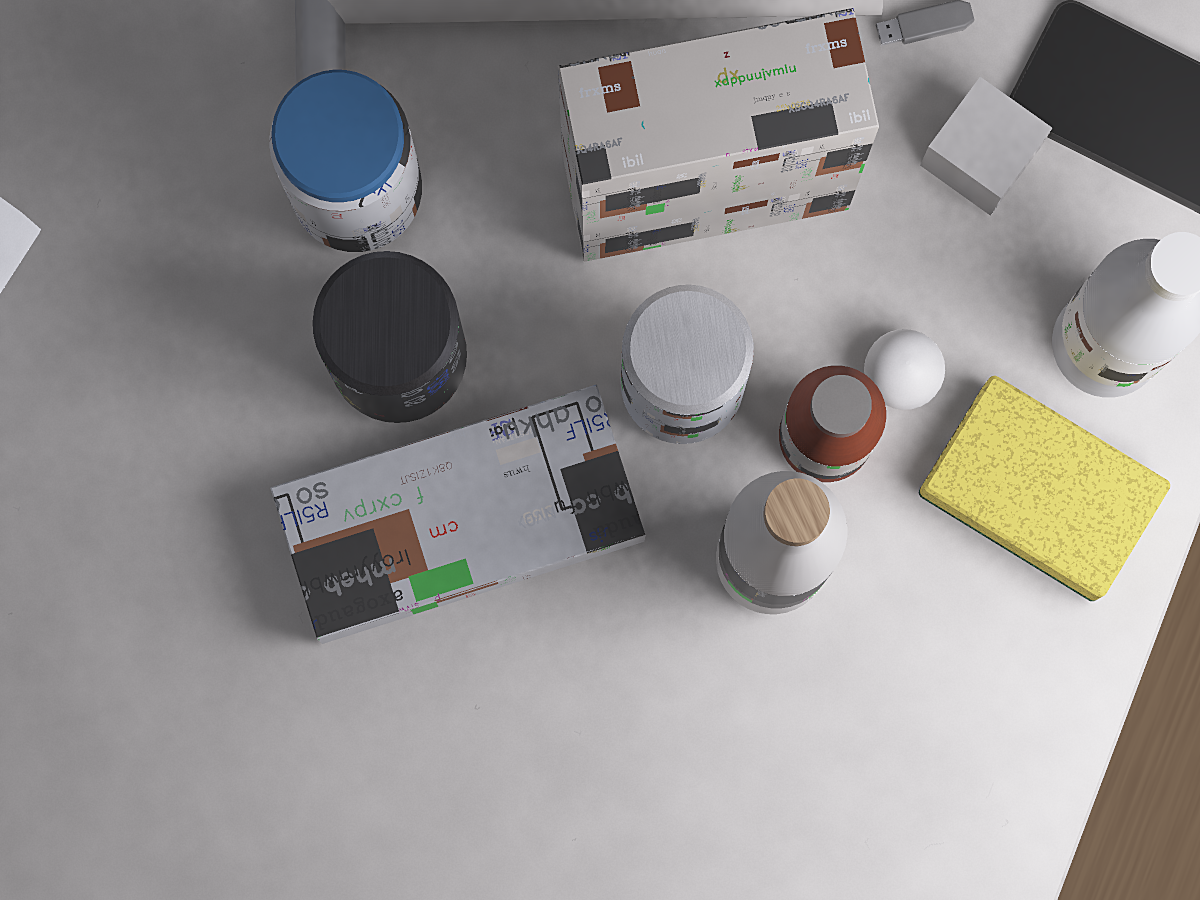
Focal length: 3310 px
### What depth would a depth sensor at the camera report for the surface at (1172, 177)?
Roughly 1.78 m from the viewpoint.

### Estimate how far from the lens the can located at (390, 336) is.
1.67 m.

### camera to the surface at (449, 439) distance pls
About 1.74 m from the camera.

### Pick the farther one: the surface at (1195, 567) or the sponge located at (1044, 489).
That's the surface at (1195, 567).

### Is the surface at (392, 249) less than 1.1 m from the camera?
No.

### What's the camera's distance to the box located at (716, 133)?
That's 1.59 m.

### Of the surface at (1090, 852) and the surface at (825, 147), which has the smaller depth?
I'd say the surface at (825, 147).

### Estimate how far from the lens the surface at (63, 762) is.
Looks like 1.75 m.

